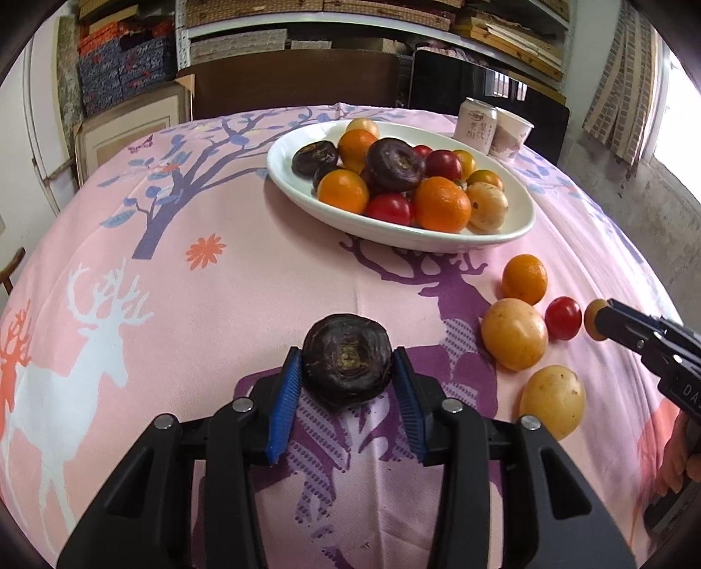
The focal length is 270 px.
**Need depth of the dark purple fruit @ 347,361 from the camera.**
Around 10.8cm.

**In this picture, how far from the camera is pixel 498,456?**
That's 6.4cm.

**In three-dimensional space, how far apart are the dark purple fruit @ 347,361 and pixel 214,365?**
Somewhere around 7.1cm.

**Find which of pixel 545,117 and pixel 289,371 lies farther from the camera.**
Pixel 545,117, by depth.

**whether pixel 198,356 is farther from the viewer than pixel 129,247**
nope

**Give the depth of pixel 214,365 relative to the camera.**
Its depth is about 12.4cm.

